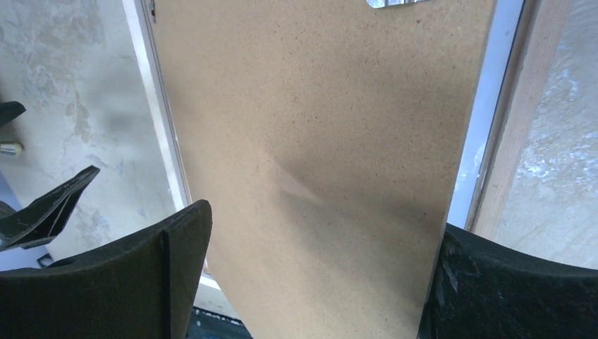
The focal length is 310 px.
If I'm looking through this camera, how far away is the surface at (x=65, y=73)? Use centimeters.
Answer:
36.9
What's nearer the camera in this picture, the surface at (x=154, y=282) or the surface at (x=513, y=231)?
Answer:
surface at (x=154, y=282)
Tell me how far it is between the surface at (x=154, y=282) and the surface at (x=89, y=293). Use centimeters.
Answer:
2.9
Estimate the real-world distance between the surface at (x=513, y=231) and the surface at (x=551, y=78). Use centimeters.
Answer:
12.3
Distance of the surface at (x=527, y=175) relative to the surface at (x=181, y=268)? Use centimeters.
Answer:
24.7
